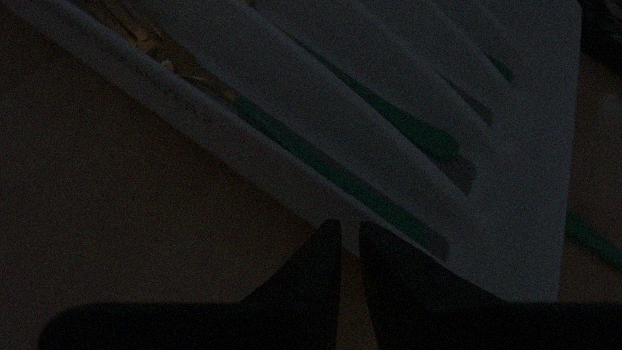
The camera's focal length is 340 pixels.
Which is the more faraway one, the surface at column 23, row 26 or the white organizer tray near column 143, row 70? surface at column 23, row 26
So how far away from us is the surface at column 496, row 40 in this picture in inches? 10.3
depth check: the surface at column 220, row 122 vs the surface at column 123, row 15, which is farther surface at column 123, row 15
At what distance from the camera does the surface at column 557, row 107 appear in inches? 7.8
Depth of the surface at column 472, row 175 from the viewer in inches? 7.9
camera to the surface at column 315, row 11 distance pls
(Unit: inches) 8.0
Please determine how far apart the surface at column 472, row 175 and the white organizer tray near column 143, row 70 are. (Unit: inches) 7.2
